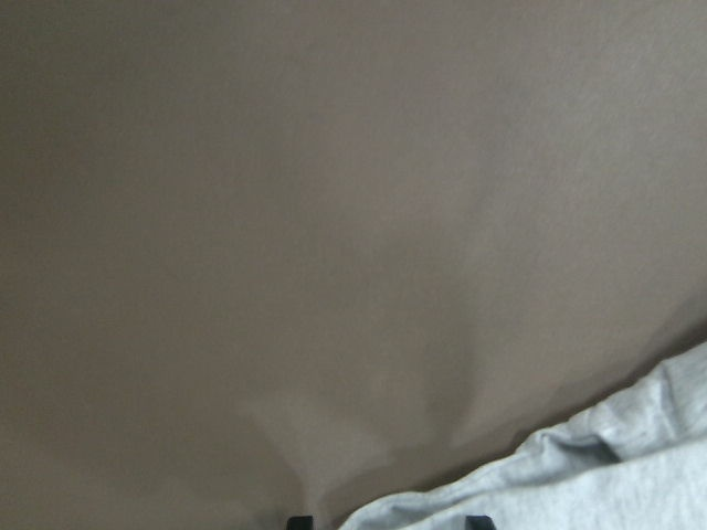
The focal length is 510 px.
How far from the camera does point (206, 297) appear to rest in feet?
0.471

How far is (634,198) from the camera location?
0.166 m

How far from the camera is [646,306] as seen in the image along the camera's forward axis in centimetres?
17.0

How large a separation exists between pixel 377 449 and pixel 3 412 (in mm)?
104

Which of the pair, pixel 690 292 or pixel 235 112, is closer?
pixel 235 112

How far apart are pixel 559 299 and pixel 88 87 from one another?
149 millimetres

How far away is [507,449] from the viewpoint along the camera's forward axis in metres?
0.165

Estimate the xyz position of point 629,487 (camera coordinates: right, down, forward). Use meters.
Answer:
(0.080, 0.064, 0.150)

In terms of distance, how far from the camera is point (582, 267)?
0.539 feet

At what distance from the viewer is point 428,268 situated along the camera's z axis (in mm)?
155

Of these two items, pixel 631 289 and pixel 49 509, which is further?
pixel 631 289

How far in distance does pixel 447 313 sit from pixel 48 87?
0.126 m

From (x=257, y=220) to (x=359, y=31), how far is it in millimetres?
61

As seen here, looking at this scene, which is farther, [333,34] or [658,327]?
[658,327]

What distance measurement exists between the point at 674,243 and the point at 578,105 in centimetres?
5.7

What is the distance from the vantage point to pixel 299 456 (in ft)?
0.500

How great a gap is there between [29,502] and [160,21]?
0.442 ft

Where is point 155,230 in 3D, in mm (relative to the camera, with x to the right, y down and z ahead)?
(-54, -10, 140)

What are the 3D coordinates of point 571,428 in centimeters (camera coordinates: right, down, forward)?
(6.7, 5.0, 15.8)

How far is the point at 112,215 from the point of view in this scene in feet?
0.450

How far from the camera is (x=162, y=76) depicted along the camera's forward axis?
13.6 centimetres
